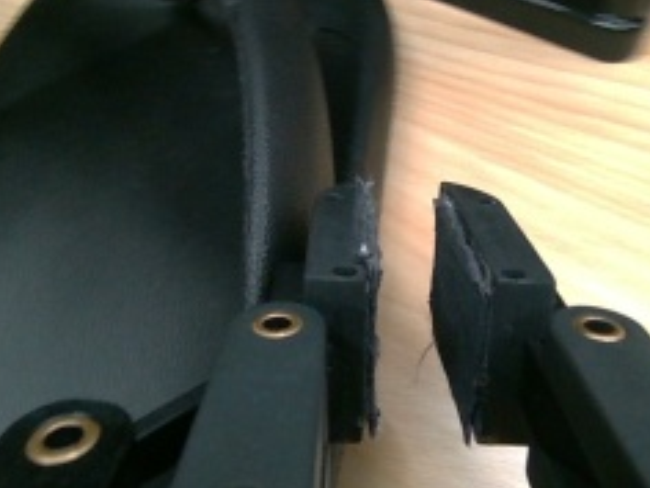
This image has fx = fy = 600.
> Which one is farther, camera-wise: the strap at pixel (282,62) or the spot at (400,370)?
The spot at (400,370).
> Tell me whether the spot at (106,51) is closer to the camera than the spot at (271,89). Reply YES or NO.
NO.
> Estimate how far from the lens the spot at (508,158) is. No need to be exact. Don't use digits.
Seventeen centimetres.
